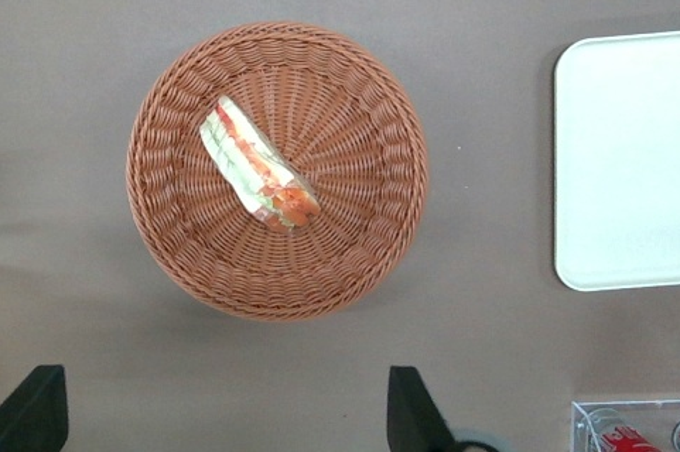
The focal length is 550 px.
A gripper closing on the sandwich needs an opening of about 0.052m.
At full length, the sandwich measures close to 0.145m.
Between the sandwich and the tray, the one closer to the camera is the sandwich.
